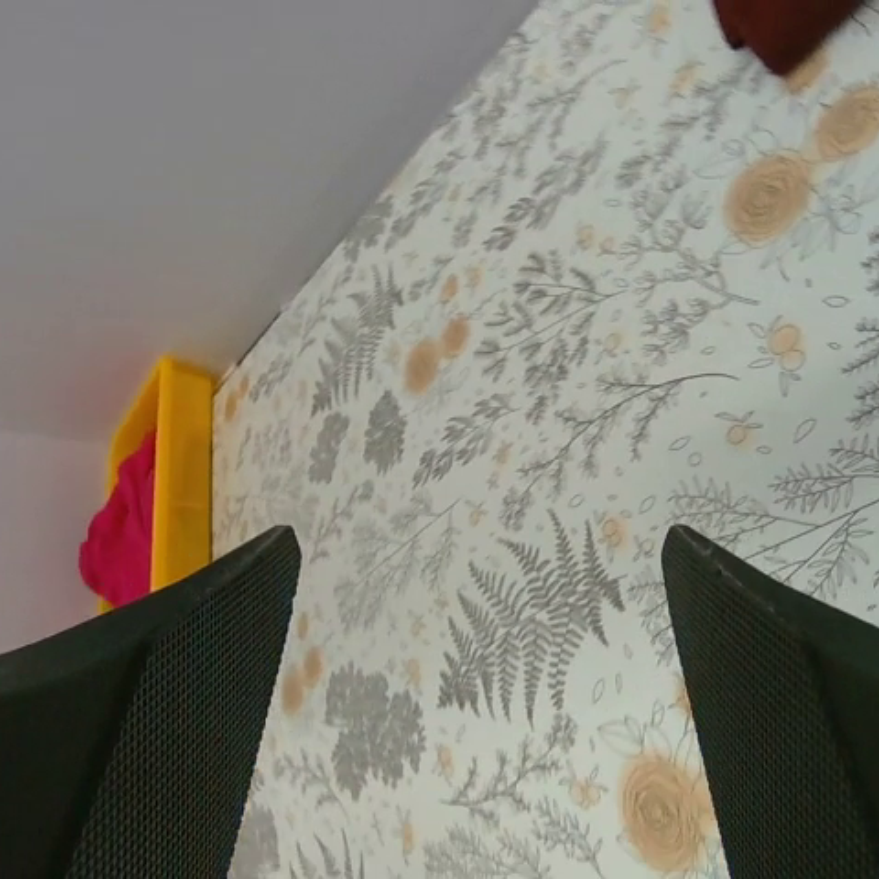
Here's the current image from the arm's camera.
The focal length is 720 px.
<question>Along the approach vector, what's the offset from the TCP to the fabric located at x=661, y=288 (millimetres)? No need to be exact. Just the number.</question>
<answer>197</answer>
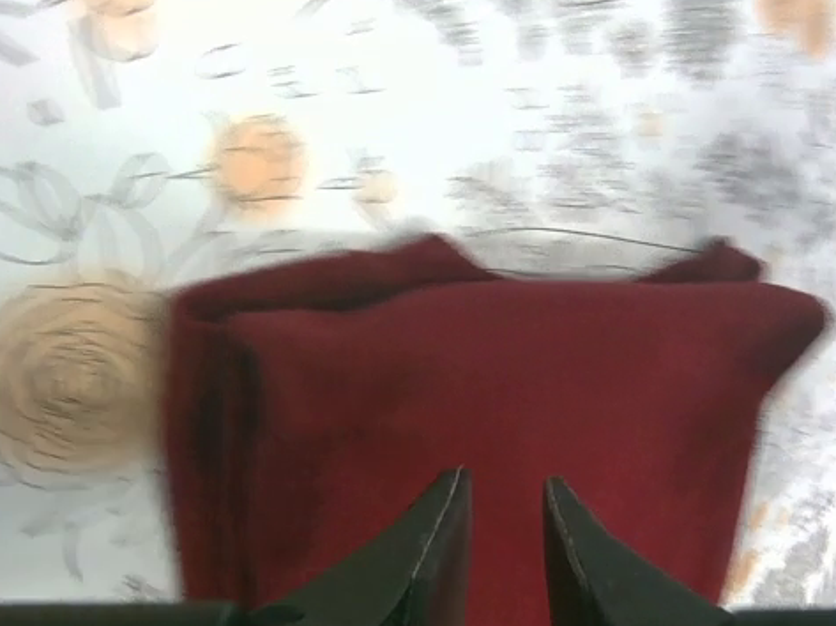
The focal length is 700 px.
<question>Along the approach vector, what's the offset from the TCP to the maroon cloth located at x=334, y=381 (millimetres)? No need to be exact. Just the number.</question>
<answer>27</answer>
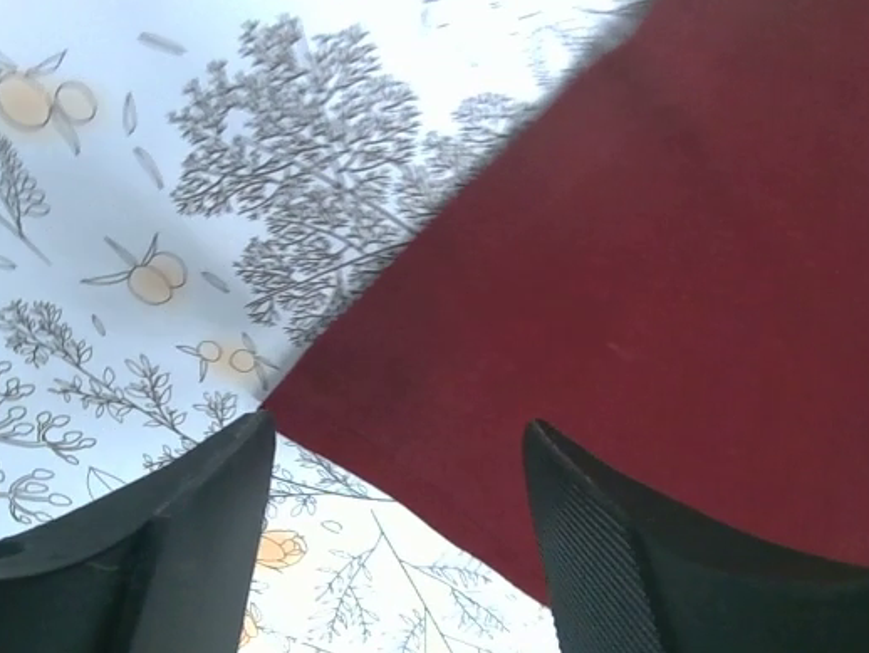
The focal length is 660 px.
<question>Along the approach vector, what's the offset from the TCP to the maroon cloth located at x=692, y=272 (millimetres)? No need to be exact. Just the number.</question>
<answer>49</answer>
